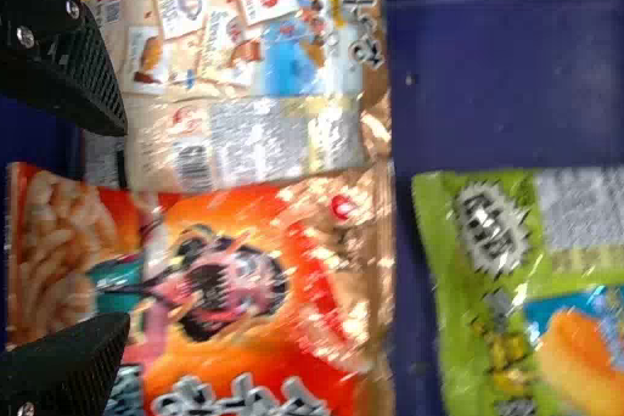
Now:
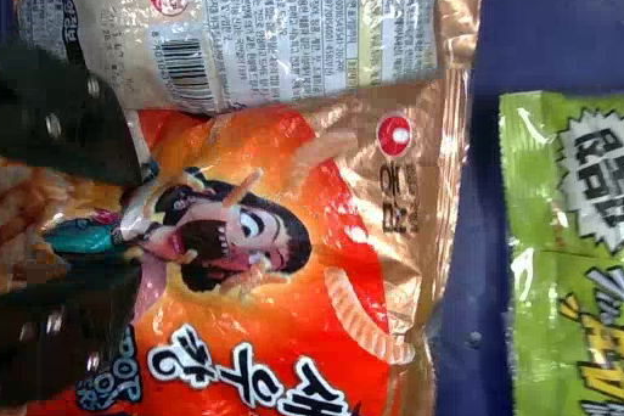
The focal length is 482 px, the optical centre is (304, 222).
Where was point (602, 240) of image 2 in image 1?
[488, 270]
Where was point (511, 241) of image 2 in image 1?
[432, 282]
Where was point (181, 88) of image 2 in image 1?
[192, 178]
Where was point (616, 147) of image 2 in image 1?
[489, 205]
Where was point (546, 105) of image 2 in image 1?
[443, 180]
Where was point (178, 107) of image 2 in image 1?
[188, 191]
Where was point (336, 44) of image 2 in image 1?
[293, 148]
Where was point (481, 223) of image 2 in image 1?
[414, 275]
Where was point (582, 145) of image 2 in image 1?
[468, 205]
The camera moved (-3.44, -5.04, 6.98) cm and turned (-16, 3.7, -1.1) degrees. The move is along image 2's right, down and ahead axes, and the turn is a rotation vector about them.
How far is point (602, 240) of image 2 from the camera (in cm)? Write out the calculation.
Same point in image 1: (488, 270)
Lens distortion: small
With the camera's turn undone = (488, 270) rotated by (16, -3.7, 1.1) degrees = (455, 138)
Shift in x = 455 - 602 = -147 px
Pixels from centre = 455 - 304 = 151 px
Depth = (focal length * move right - pixels from centre * move ahead) / shift = (482 * (-3.44) - 151 * 6.98) / (-147) = (-1658.08 - 1053.98) / (-147) = -2712.06 / (-147) = 18.4 cm
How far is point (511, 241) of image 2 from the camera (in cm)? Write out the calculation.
Same point in image 1: (432, 282)
Lens distortion: small
With the camera's turn undone = (432, 282) rotated by (16, -3.7, 1.1) degrees = (400, 149)
Shift in x = 400 - 511 = -111 px
Pixels from centre = 400 - 304 = 96 px
Depth = (focal length * move right - pixels from centre * move ahead) / shift = (482 * (-3.44) - 96 * 6.98) / (-111) = (-1658.08 - 670.08) / (-111) = -2328.16 / (-111) = 21.0 cm
